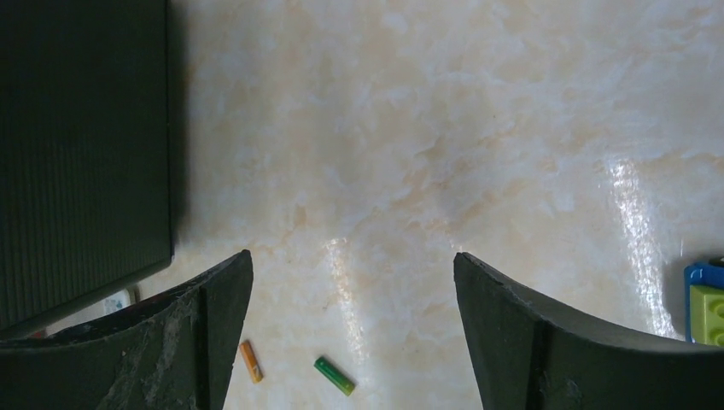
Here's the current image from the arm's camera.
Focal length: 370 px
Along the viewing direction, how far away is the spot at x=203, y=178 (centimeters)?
40.3

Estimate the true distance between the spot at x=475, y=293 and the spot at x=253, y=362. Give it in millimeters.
334

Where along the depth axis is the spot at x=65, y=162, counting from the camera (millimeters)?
257

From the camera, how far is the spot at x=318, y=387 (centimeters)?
36.0

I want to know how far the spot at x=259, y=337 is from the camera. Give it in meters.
0.388

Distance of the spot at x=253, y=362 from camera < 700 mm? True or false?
true

